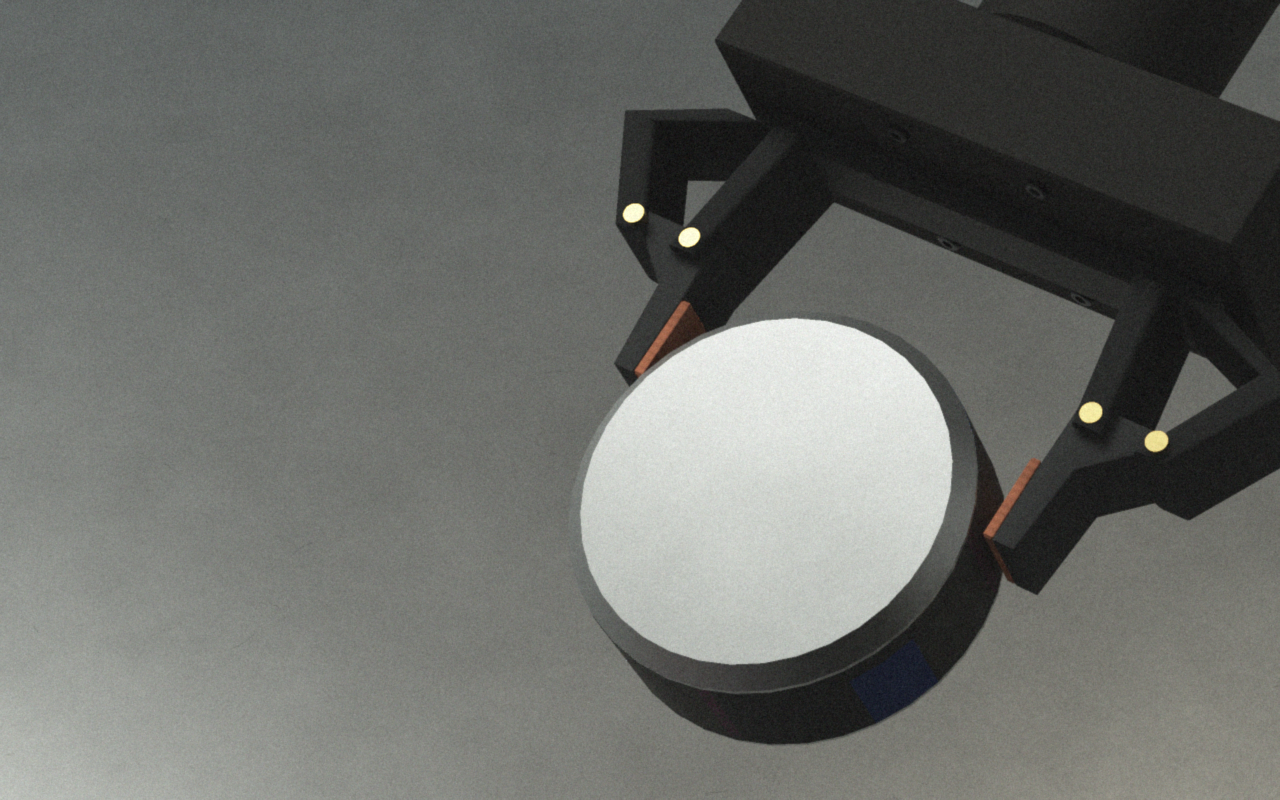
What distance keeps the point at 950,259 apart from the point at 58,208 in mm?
310

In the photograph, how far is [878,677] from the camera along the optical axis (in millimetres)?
685

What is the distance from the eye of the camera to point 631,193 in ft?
2.456

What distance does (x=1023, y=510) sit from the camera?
0.684 meters

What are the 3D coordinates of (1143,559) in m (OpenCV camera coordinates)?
(0.162, 0.051, 1.128)

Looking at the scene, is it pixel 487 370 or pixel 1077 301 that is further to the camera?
pixel 487 370

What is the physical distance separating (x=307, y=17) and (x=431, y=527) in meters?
0.263

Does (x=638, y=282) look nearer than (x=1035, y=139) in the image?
No

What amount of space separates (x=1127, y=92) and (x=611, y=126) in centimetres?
57.7

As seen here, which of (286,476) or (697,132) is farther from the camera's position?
(286,476)

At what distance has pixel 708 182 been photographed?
124.8cm

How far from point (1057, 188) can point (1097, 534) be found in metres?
0.447

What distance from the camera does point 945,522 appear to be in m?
0.681

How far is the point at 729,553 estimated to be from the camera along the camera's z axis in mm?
692

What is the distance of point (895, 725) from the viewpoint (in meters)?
1.071

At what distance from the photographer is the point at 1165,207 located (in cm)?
68.5

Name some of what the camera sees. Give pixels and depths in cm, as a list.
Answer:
- can (788,528): 69.1 cm

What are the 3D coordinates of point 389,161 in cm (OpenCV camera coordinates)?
(-8.9, -8.5, 124.5)
